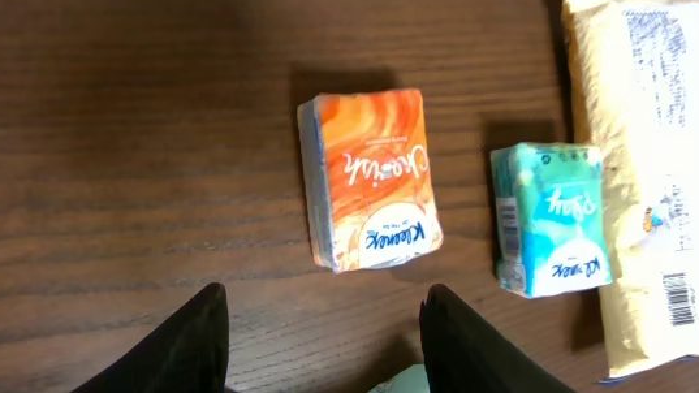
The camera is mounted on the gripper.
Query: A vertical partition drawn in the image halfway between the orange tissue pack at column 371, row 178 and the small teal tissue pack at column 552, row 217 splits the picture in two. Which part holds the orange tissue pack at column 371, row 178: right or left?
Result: left
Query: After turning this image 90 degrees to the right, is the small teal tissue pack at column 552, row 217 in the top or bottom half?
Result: bottom
